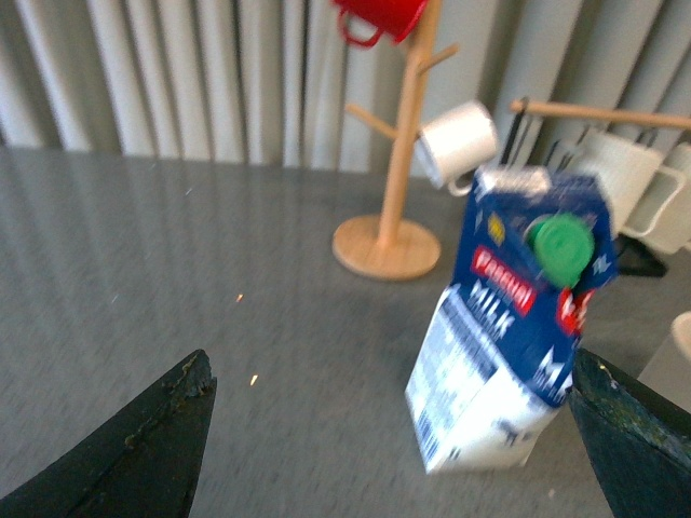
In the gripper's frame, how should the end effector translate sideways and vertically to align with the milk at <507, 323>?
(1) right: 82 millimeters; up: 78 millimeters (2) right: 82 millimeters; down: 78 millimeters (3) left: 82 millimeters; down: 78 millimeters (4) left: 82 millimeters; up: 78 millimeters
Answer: 2
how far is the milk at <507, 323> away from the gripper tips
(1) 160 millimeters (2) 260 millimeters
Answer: 1
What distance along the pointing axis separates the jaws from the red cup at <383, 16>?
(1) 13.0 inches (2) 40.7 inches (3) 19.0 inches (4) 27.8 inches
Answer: 1
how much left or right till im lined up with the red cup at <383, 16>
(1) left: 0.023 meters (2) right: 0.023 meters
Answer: 2
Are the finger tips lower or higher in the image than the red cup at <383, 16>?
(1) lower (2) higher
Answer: 1
